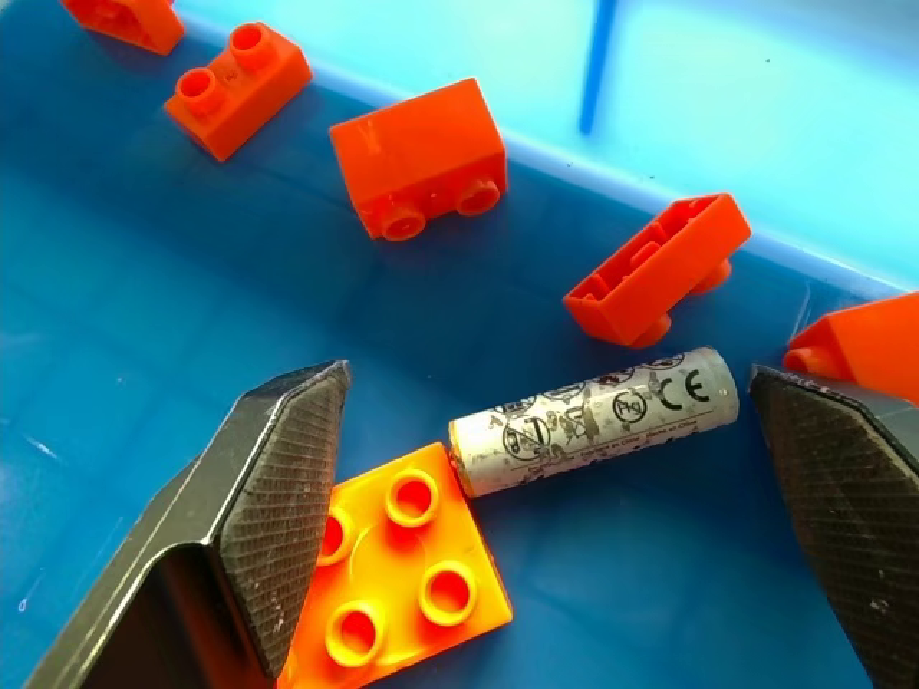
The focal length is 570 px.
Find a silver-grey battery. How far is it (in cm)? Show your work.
Pixel: (579, 424)
Edges: (454, 461), (733, 379)
Span in the image = sqrt((733 - 454)^2 + (461 - 379)^2) = 291 px
Actual span: about 4.9 cm
Depth = focal length * actual span / span in the image = 570 * 4.9 / 291 = 9.6 cm
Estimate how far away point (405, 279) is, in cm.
12.1
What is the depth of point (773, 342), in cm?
10.8
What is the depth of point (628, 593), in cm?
9.7
